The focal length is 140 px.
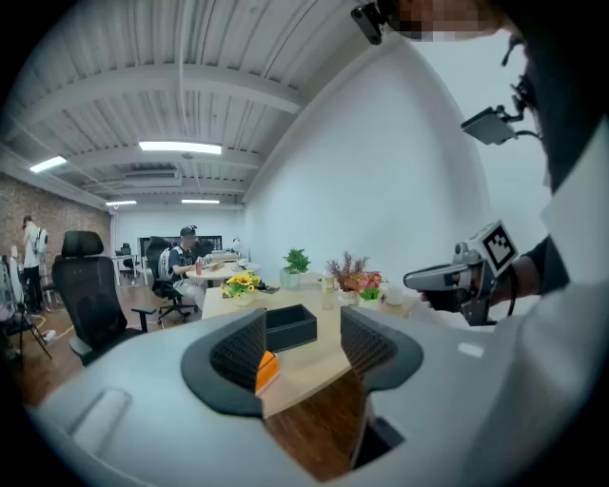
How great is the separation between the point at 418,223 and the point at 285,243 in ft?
6.029

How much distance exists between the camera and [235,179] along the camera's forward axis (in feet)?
14.534

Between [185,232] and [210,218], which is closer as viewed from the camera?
[185,232]

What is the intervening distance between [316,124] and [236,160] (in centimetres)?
222.2

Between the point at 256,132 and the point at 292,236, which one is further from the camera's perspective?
the point at 256,132

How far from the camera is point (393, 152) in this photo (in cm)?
79.9

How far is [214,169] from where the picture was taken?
11.731 feet

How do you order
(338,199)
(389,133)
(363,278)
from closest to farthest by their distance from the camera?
(363,278), (389,133), (338,199)

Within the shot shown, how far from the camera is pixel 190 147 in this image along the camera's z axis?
4.993 feet

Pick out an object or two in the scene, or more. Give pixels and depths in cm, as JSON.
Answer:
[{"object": "container", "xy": [290, 326], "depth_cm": 40.0}, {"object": "tissue box", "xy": [267, 370], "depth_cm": 26.0}]

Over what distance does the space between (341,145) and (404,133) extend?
0.622m

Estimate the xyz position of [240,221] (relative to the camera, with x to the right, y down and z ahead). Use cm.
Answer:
(-264.5, -83.5, 562.6)

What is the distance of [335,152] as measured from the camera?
4.166ft

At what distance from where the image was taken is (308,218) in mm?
1717

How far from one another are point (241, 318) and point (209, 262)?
2131mm

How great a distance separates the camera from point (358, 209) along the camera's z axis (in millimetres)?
1106

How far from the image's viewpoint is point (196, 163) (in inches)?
114.69

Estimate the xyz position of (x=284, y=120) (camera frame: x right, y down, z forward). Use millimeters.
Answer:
(-327, -2077, 2017)
